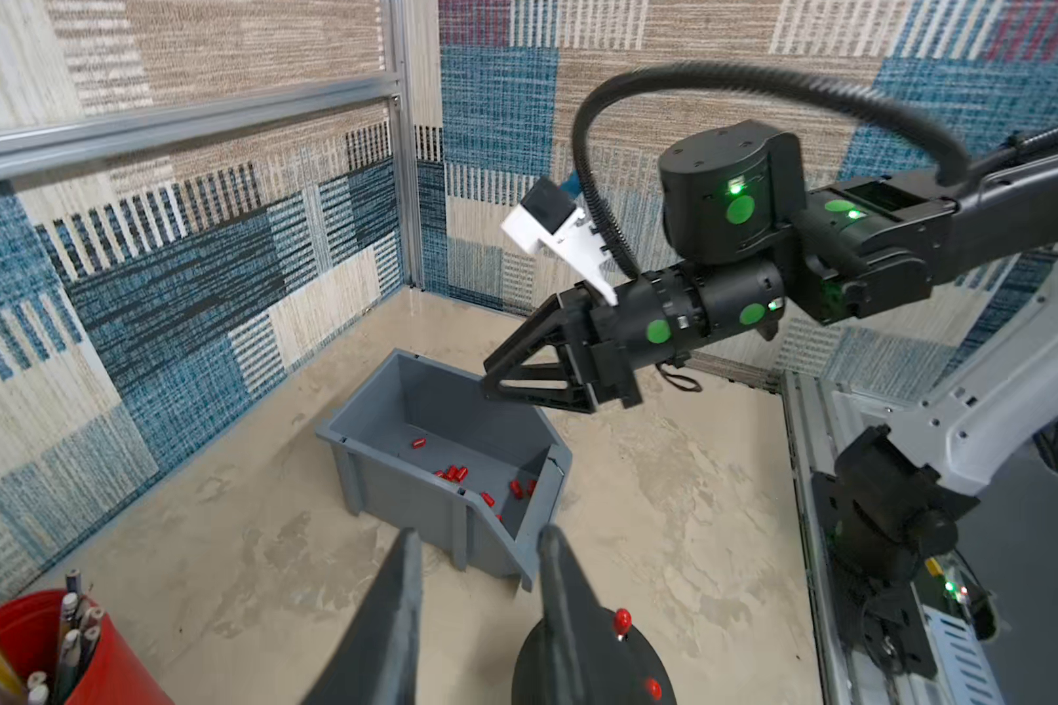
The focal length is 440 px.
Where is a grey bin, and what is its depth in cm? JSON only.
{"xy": [419, 398], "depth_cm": 59.7}
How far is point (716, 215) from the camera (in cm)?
25.7
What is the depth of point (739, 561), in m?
0.469
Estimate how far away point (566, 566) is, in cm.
7.9
